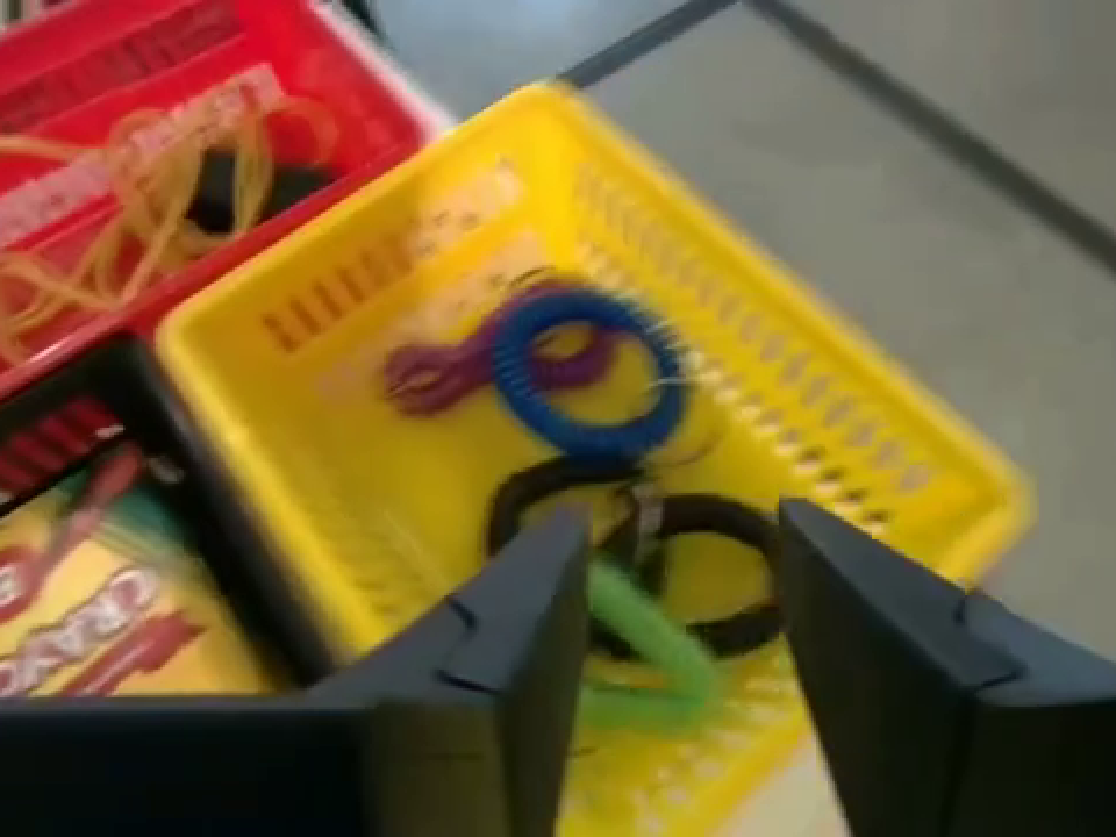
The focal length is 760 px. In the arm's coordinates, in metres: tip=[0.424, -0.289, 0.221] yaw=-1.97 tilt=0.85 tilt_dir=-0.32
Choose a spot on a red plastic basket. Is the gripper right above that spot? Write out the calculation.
Red plastic basket: at (96, 140)
Where the gripper would land: (702, 637)
Gap right in the picture ~ -0.183 m
Gap up in the picture ~ 0.151 m
Picture right, in the arm's axes = (cos(yaw), sin(yaw)) = (cos(-1.97), sin(-1.97)) = (-0.389, -0.921)
Picture up, in the arm's axes = (-sin(yaw), cos(yaw)) = (0.921, -0.389)
Move = gap right * picture right + gap up * picture up = -0.183 * (-0.389, -0.921) + 0.151 * (0.921, -0.389) = (0.210, 0.110) m
New position = tip + move = (0.424, -0.289) + (0.210, 0.110) = (0.634, -0.179) m
Distance to move = sqrt(0.210**2 + 0.110**2) = 0.237 m
Lined up (within 0.02 m)? 0.237 >= 0.02, so no
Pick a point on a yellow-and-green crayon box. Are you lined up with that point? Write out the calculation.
Yellow-and-green crayon box: at (47, 617)
Where the gripper would land: (702, 637)
Gap right in the picture ~ -0.137 m
Gap up in the picture ~ 0.001 m
Picture right, in the arm's axes = (cos(yaw), sin(yaw)) = (cos(-1.97), sin(-1.97)) = (-0.389, -0.921)
Picture up, in the arm's axes = (-sin(yaw), cos(yaw)) = (0.921, -0.389)
Move = gap right * picture right + gap up * picture up = -0.137 * (-0.389, -0.921) + 0.001 * (0.921, -0.389) = (0.054, 0.126) m
New position = tip + move = (0.424, -0.289) + (0.054, 0.126) = (0.478, -0.163) m
Distance to move = sqrt(0.054**2 + 0.126**2) = 0.137 m
Lined up (within 0.02 m)? 0.137 >= 0.02, so no
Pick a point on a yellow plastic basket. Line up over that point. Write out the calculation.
Yellow plastic basket: at (863, 442)
Where the gripper would land: (702, 637)
Gap right in the picture ~ 0.036 m
Gap up in the picture ~ 0.037 m
Picture right, in the arm's axes = (cos(yaw), sin(yaw)) = (cos(-1.97), sin(-1.97)) = (-0.389, -0.921)
Picture up, in the arm's axes = (-sin(yaw), cos(yaw)) = (0.921, -0.389)
Move = gap right * picture right + gap up * picture up = 0.036 * (-0.389, -0.921) + 0.037 * (0.921, -0.389) = (0.020, -0.048) m
New position = tip + move = (0.424, -0.289) + (0.020, -0.048) = (0.444, -0.337) m
Distance to move = sqrt(0.020**2 + (-0.048)**2) = 0.052 m
Lined up before moving (within 0.02 m)? 0.052 >= 0.02, so no
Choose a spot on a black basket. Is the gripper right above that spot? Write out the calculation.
Black basket: at (119, 382)
Where the gripper would land: (702, 637)
Gap right in the picture ~ -0.129 m
Gap up in the picture ~ 0.050 m
Picture right, in the arm's axes = (cos(yaw), sin(yaw)) = (cos(-1.97), sin(-1.97)) = (-0.389, -0.921)
Picture up, in the arm's axes = (-sin(yaw), cos(yaw)) = (0.921, -0.389)
Move = gap right * picture right + gap up * picture up = -0.129 * (-0.389, -0.921) + 0.050 * (0.921, -0.389) = (0.096, 0.099) m
New position = tip + move = (0.424, -0.289) + (0.096, 0.099) = (0.520, -0.190) m
Distance to move = sqrt(0.096**2 + 0.099**2) = 0.138 m
Lined up (within 0.02 m)? 0.138 >= 0.02, so no
